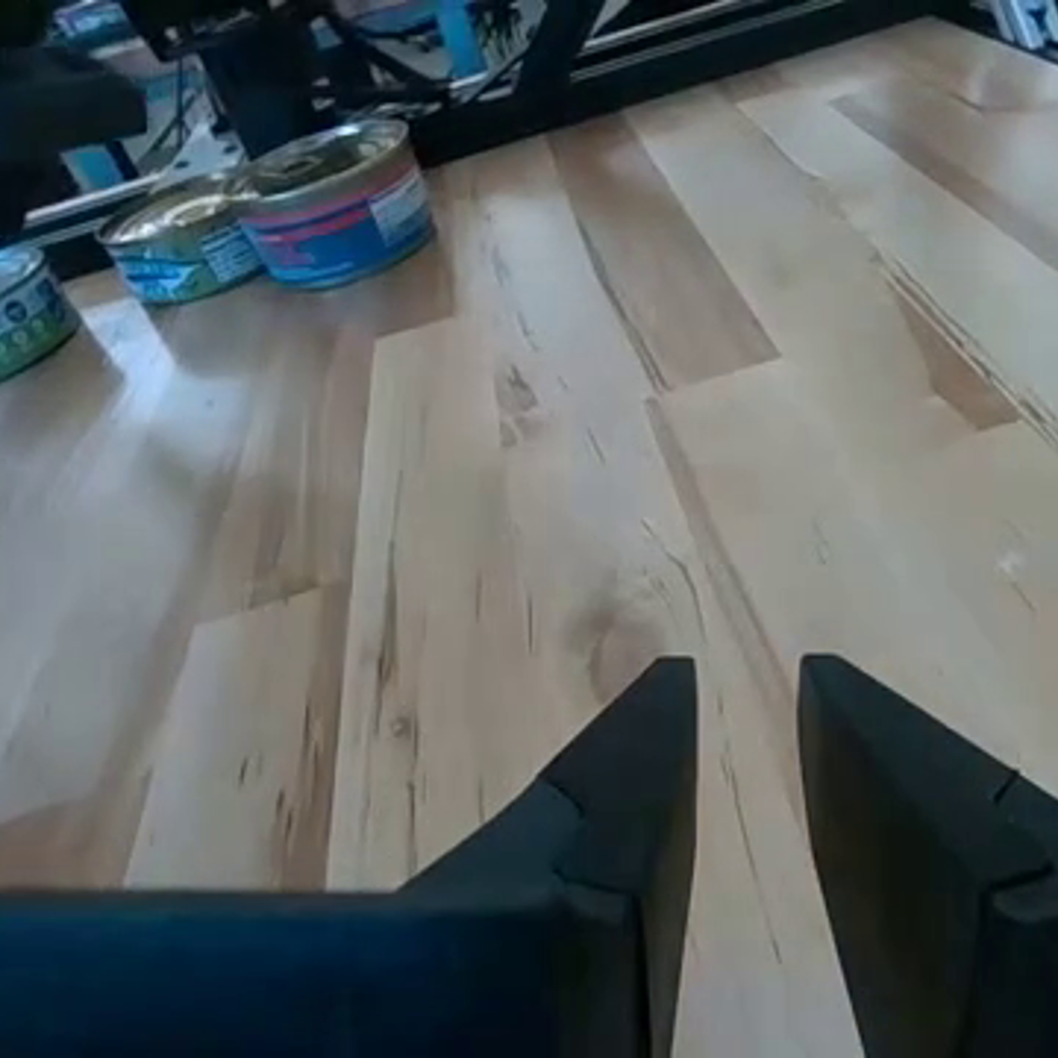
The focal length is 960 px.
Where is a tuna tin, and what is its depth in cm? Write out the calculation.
Location: (327, 195)
Opposite edges: (248, 236), (421, 178)
Apparent size = sqrt((421 - 248)**2 + (236 - 178)**2) = 182 px
Physical size ~ 7.8 cm
Depth = focal length * physical size / apparent size = 960 * 7.8 / 182 = 41.1 cm
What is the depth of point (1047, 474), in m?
0.220
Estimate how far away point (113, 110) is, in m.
0.312
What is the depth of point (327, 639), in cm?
23.3
